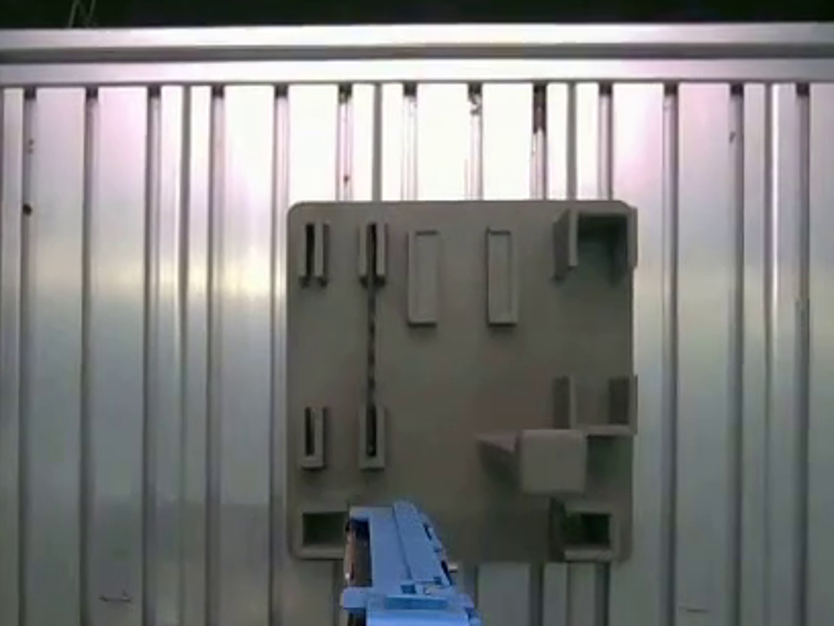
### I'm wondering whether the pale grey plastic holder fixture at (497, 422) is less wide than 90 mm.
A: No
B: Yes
A

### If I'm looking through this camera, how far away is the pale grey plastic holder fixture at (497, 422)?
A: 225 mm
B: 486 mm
B

